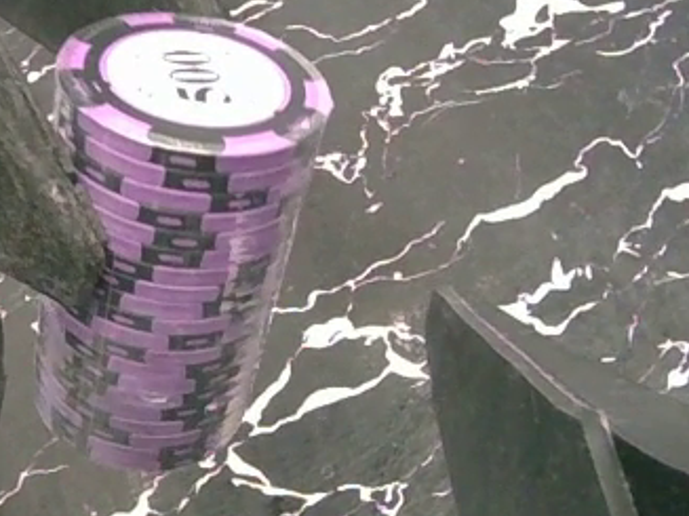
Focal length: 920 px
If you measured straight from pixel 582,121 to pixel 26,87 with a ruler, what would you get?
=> approx 0.336 m
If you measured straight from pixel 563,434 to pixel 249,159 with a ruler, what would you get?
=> approx 0.051 m
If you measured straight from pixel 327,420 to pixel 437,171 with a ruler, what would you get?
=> approx 0.124 m
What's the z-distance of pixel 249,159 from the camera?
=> 0.118 m.
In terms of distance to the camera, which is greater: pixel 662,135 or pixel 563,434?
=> Pixel 662,135 is further away.
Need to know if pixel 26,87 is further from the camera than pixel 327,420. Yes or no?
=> No.
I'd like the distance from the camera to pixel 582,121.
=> Pixel 582,121 sits about 0.415 m away.
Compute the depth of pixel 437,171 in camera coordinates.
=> The camera is 0.415 m from pixel 437,171.
